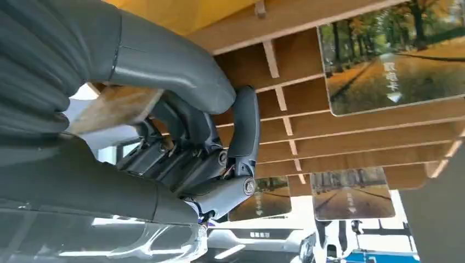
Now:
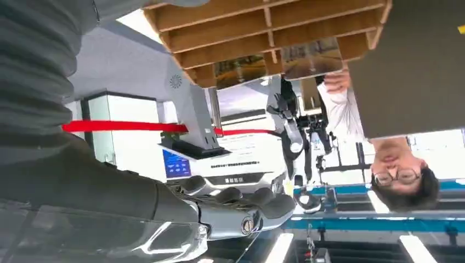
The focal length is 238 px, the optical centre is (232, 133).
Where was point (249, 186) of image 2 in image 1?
[275, 243]
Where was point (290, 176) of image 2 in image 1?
[322, 245]
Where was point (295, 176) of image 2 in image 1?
[328, 246]
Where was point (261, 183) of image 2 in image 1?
[289, 241]
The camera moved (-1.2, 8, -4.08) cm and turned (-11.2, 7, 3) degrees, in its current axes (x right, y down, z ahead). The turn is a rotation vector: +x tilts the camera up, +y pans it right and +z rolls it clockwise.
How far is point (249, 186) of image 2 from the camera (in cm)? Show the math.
Same point in image 1: (275, 243)
Lens distortion: small
Without the rotation = (275, 243) rotated by (11.2, -7, -3) degrees = (248, 188)
Parallax in y = 188 - 186 = 2 px, too small to triangulate
Estimated depth ≈ 806.7 cm
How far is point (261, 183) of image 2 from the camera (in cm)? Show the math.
Same point in image 1: (289, 241)
Lens distortion: small
Without the rotation = (289, 241) rotated by (11.2, -7, -3) degrees = (260, 185)
Parallax in y = 185 - 183 = 2 px, too small to triangulate
Estimated depth ≈ 791.5 cm
